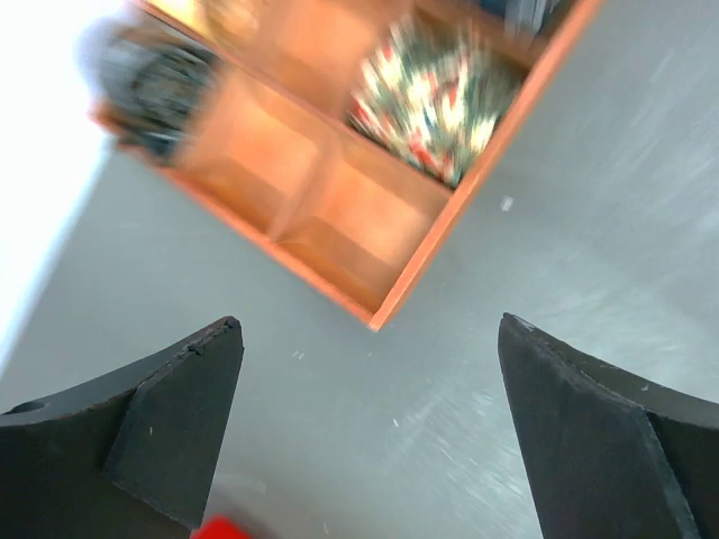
Estimate how far from the lens pixel [79, 38] is. I need it in mm. Format: JSON
Answer:
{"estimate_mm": 314}
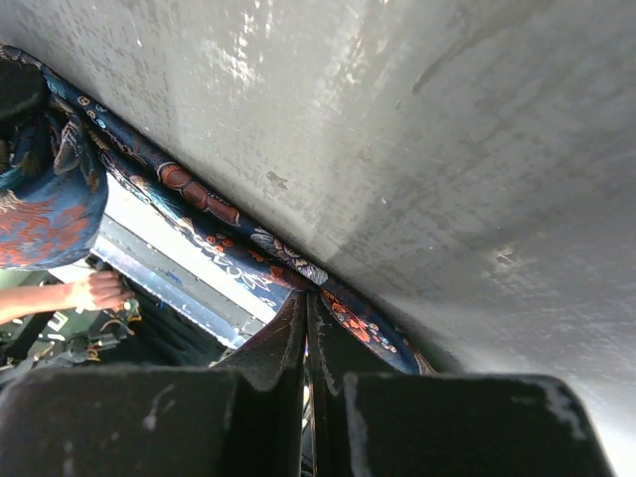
Estimate how far from the lens pixel [272, 180] is. I need it in mm. Format: JSON
Answer:
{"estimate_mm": 95}
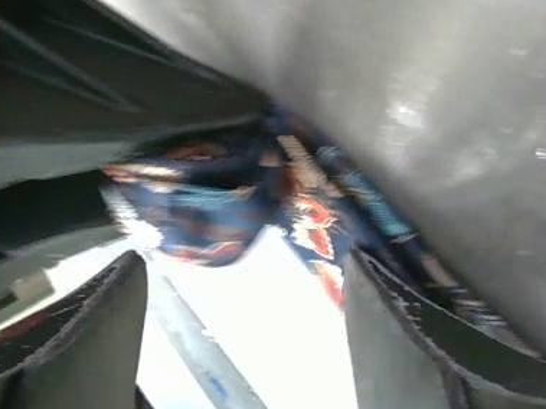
Estimate how far from the lens pixel [113, 20] is. I need it in mm. Format: JSON
Answer:
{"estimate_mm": 158}
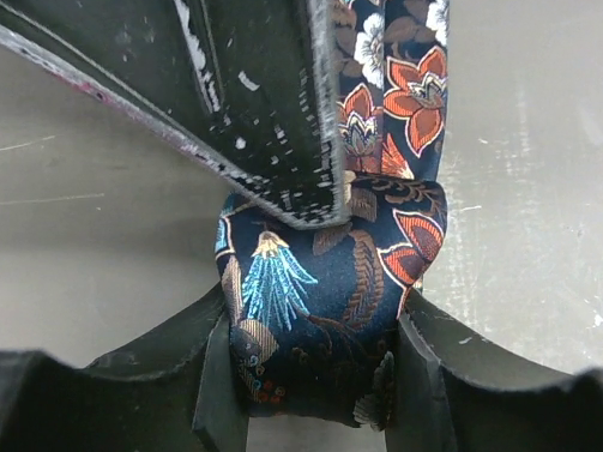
Estimate how far from the lens pixel [391, 432] is. I need it in mm. Format: JSON
Answer:
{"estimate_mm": 104}
